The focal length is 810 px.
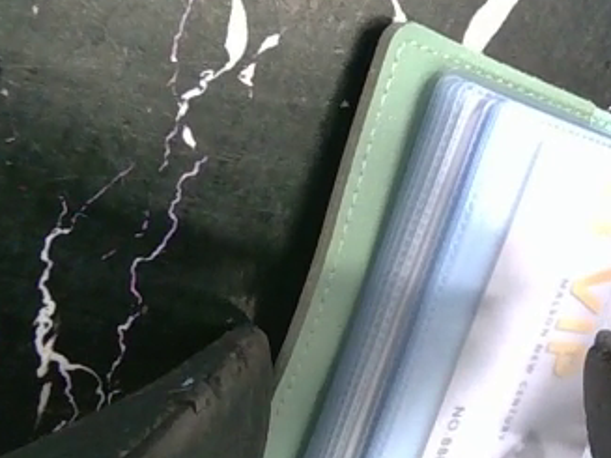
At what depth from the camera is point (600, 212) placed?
16.1 centimetres

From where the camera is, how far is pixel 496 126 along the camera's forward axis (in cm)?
14.2

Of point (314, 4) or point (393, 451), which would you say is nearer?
point (314, 4)

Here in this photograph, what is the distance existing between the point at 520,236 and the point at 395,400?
40 millimetres

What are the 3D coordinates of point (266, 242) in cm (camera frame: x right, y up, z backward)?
(-0.6, -0.2, -14.7)

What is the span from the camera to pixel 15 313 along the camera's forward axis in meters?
0.132

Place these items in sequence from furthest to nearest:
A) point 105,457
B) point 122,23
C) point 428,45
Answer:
point 428,45, point 122,23, point 105,457

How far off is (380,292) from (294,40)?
0.159 ft

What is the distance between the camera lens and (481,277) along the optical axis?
0.502ft

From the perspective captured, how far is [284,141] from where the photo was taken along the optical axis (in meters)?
0.143

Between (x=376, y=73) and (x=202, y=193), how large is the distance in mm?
37

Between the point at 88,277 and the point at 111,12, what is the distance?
0.041 m

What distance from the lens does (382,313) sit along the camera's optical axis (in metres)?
0.153

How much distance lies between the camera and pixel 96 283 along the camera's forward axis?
136 millimetres

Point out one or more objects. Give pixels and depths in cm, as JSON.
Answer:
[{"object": "pale credit card", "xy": [555, 337], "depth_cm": 16.8}]

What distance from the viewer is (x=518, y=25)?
156mm

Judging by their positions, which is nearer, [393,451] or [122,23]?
[122,23]

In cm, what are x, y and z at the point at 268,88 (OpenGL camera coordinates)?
(-0.6, 2.3, -13.8)
